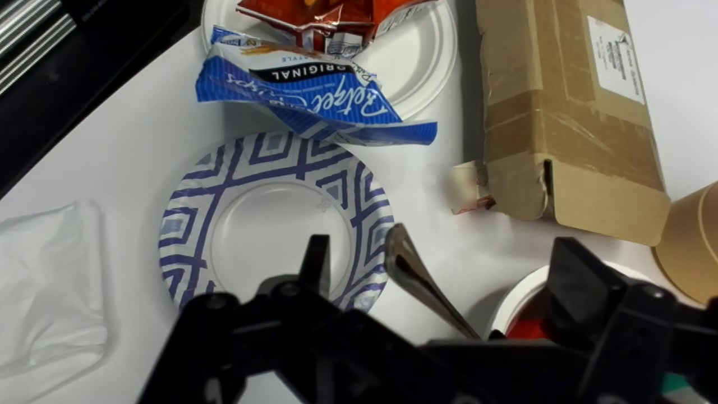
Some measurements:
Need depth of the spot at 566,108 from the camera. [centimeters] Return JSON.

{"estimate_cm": 29}

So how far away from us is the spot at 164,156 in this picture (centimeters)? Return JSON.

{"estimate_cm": 31}

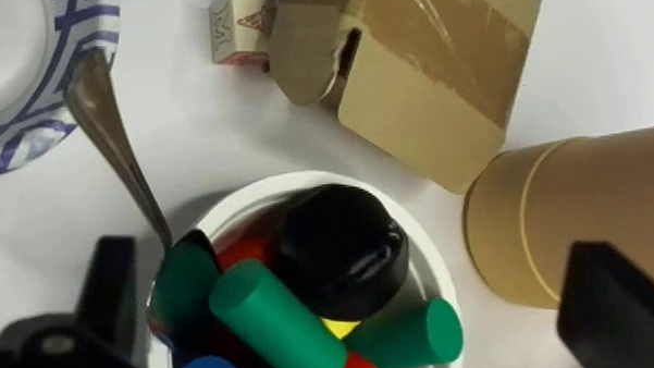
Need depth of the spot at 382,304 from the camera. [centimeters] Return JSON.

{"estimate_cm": 37}

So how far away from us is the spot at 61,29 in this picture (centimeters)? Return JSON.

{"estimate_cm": 36}

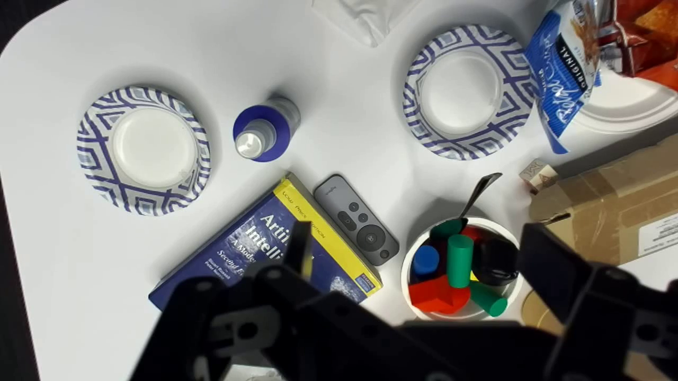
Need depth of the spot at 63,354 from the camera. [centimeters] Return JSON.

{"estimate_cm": 57}

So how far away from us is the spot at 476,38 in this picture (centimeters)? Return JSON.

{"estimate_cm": 43}

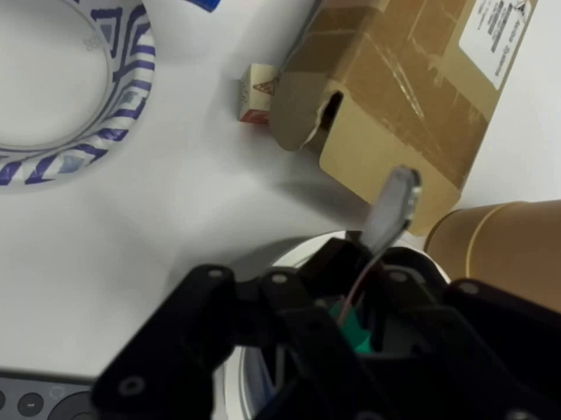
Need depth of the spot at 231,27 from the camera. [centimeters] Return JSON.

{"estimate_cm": 30}

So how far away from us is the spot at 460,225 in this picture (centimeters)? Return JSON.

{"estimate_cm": 31}

